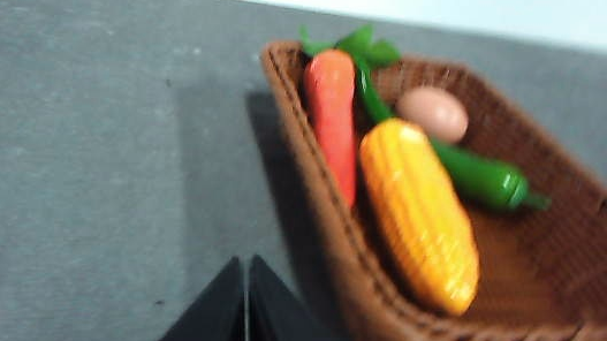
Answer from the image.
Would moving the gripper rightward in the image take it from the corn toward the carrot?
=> no
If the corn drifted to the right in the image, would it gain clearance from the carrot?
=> yes
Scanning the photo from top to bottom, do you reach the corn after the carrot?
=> yes
